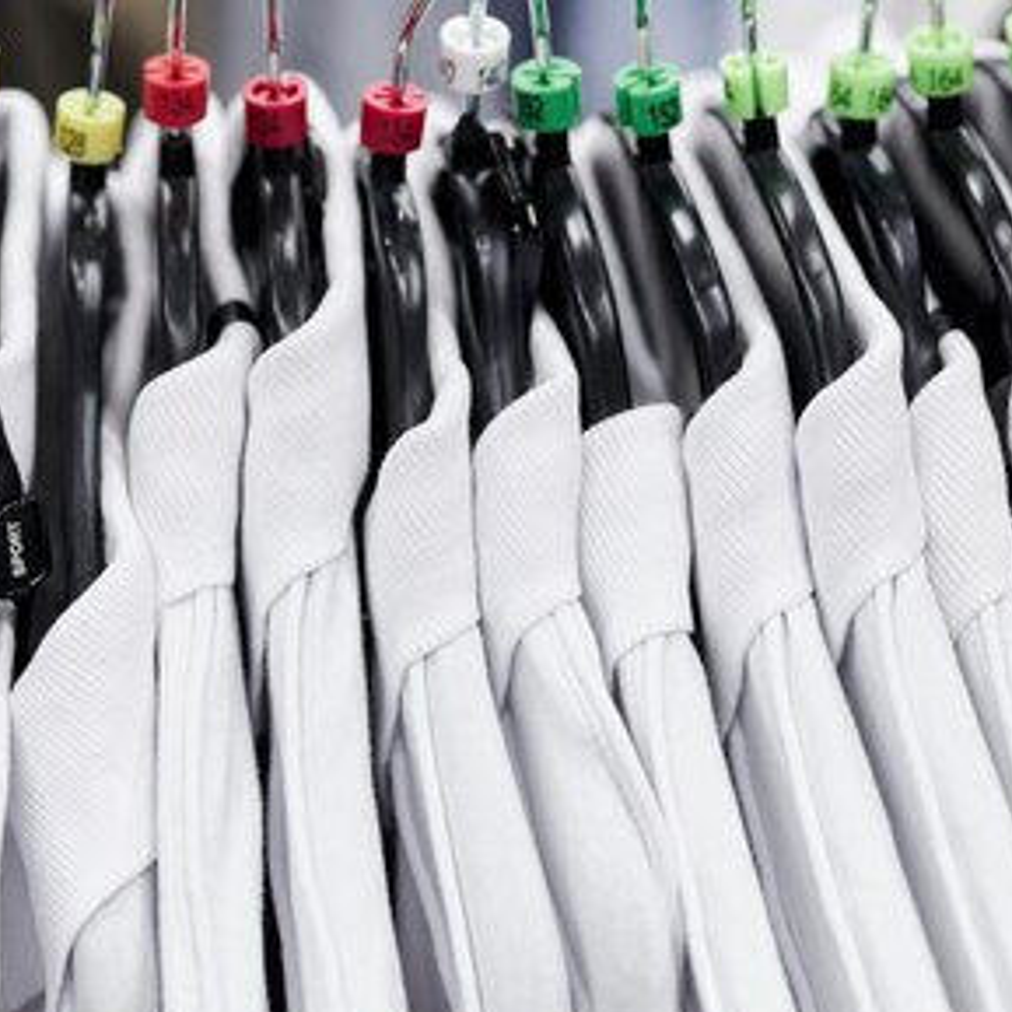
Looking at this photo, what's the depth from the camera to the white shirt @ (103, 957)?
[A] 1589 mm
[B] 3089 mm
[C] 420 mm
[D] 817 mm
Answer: D
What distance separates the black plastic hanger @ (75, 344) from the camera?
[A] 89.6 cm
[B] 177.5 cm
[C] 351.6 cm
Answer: A
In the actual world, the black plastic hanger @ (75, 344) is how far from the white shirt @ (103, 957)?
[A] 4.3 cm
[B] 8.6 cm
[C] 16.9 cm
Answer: C
